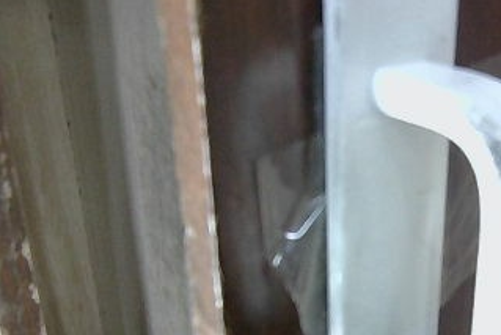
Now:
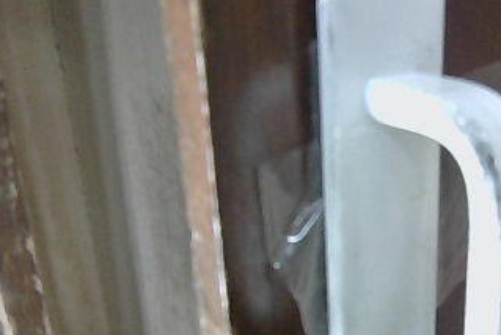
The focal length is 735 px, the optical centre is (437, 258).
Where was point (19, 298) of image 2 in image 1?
[14, 308]
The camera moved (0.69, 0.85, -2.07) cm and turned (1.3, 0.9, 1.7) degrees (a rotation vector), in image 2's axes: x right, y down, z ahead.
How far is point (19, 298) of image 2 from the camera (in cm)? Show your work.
In image 1: (14, 308)
Lens distortion: small
Corrected for the turn = (14, 308) rotated by (-1.3, -0.9, -1.7) degrees = (0, 338)
Shift in y = 338 − 298 = 40 px
Pixels from centre = 338 − 258 = 80 px
Depth = (focal length × move down − pixels from centre × move ahead) ÷ shift = (735 × 0.85 − 80 × (-2.07)) ÷ 40 = (624.75 − (-165.6)) ÷ 40 = 790.35 ÷ 40 = 19.8 cm
